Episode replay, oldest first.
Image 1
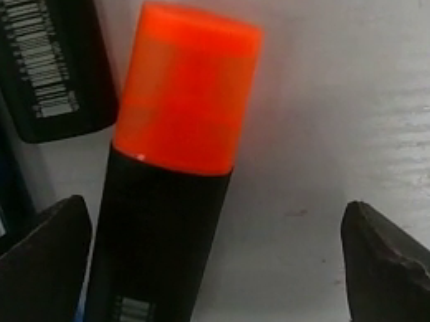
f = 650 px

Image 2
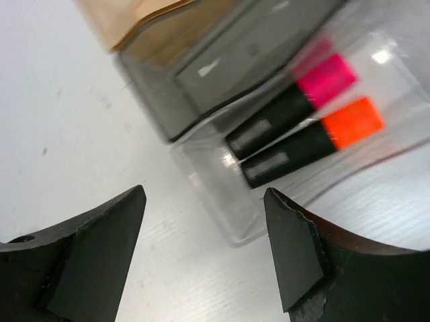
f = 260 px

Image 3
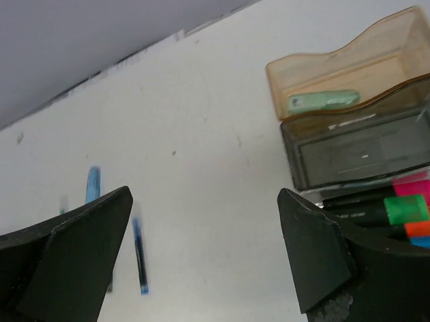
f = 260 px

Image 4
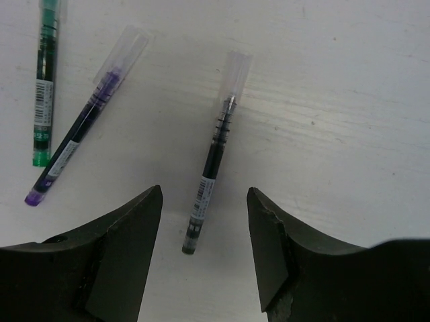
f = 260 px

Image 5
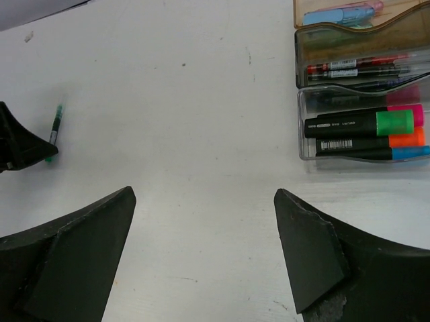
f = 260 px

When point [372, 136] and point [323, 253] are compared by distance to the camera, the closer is point [323, 253].
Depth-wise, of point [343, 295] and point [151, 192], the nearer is point [343, 295].
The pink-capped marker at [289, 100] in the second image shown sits one hundred ninety-one millimetres from the camera.
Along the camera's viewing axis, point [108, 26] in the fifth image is five hundred forty-one millimetres out.
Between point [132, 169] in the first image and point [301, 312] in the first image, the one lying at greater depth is point [301, 312] in the first image.
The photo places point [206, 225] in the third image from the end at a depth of three hundred seventy-four millimetres.
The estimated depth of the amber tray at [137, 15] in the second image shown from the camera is one hundred eighty-three millimetres.
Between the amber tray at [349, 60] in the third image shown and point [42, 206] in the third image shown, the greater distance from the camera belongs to point [42, 206] in the third image shown.
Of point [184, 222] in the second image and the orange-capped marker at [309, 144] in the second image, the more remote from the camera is point [184, 222] in the second image.
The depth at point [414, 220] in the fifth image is two hundred sixty-four millimetres.
